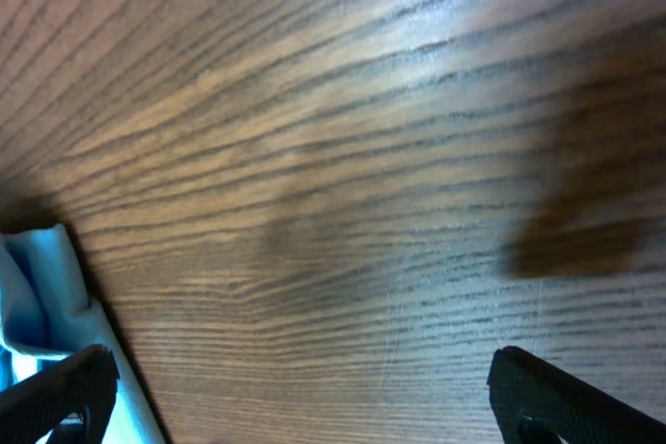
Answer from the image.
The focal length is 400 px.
Q1. How far is it from the fingertips to the cloth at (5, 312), in inches? Digits only.
A1. 5.8

